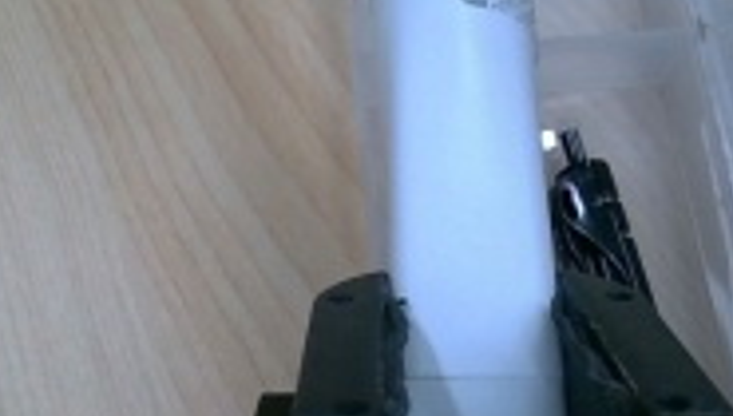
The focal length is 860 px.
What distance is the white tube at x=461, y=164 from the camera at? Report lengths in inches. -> 4.3 in
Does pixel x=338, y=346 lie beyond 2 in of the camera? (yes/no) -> Yes
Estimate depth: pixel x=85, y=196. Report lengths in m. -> 0.185 m
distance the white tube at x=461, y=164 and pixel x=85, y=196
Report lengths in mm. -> 105 mm
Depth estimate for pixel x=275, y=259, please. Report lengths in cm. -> 17.8 cm
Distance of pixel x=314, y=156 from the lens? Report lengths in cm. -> 18.8 cm
